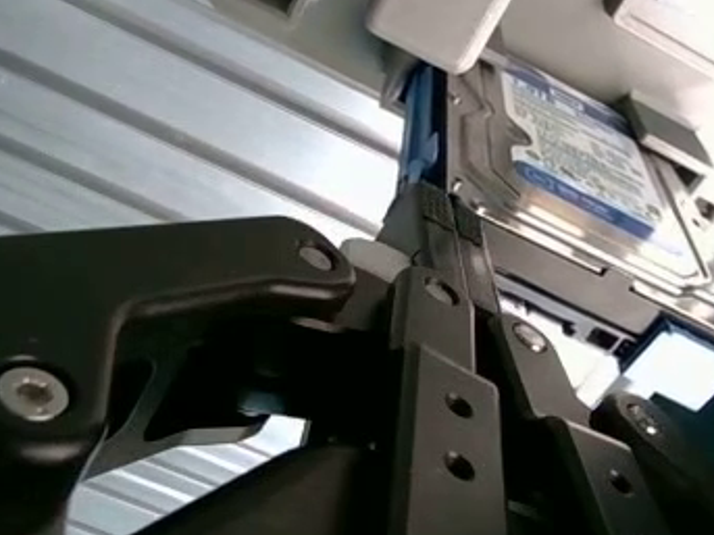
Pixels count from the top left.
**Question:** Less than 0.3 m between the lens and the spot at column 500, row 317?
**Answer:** yep

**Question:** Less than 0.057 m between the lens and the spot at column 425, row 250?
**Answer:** nope

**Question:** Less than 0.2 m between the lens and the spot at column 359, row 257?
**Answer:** yep

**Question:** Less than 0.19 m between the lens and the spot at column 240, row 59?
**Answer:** nope

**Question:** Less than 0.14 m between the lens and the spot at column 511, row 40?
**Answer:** nope

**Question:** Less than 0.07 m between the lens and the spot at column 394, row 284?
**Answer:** nope

